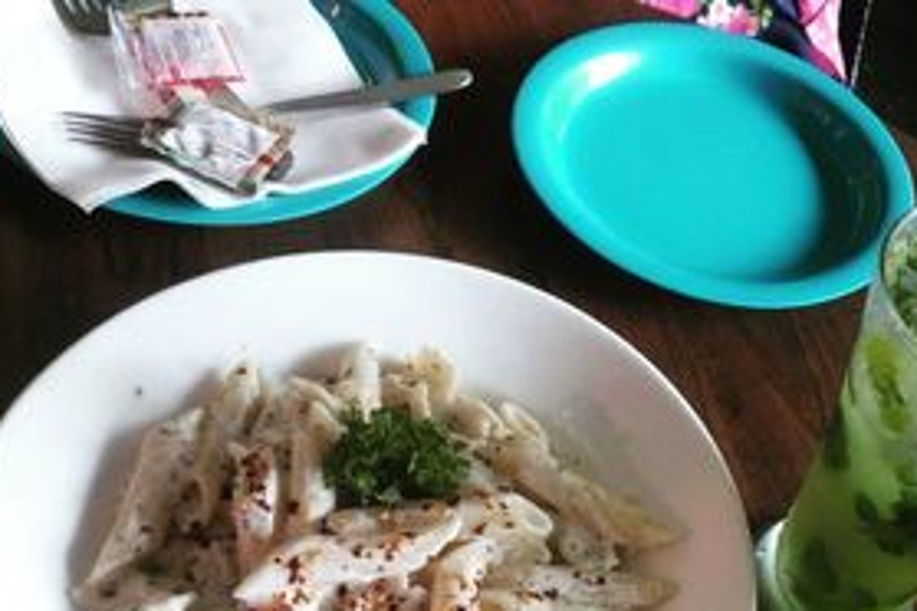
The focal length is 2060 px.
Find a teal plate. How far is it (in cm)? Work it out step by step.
Pixel: (711, 162)
Edges: (517, 96), (892, 225)
Size in pixels = sqrt((892 - 517)^2 + (225 - 96)^2) = 397 px
True size: about 16.9 cm
Depth = focal length * true size / size in pixels = 2060 * 16.9 / 397 = 87.7 cm
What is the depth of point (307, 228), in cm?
80.8
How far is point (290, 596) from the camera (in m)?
0.652
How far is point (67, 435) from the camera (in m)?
0.675
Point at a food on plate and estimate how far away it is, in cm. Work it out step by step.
Pixel: (359, 583)
Edges: (77, 602), (675, 537)
Size in pixels = sqrt((675 - 77)^2 + (602 - 537)^2) = 602 px
True size: about 19.5 cm
Depth = focal length * true size / size in pixels = 2060 * 19.5 / 602 = 66.7 cm
